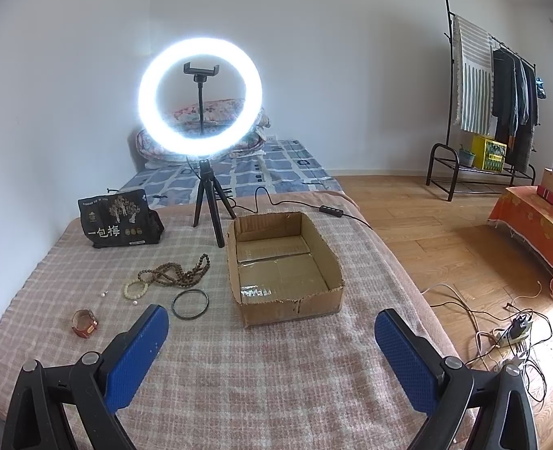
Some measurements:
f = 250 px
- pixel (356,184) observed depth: 180.9 centimeters
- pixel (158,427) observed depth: 21.3 centimeters
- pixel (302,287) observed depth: 43.6 centimeters
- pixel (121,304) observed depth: 40.4 centimeters
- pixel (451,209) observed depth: 143.5 centimeters
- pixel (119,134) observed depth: 105.2 centimeters
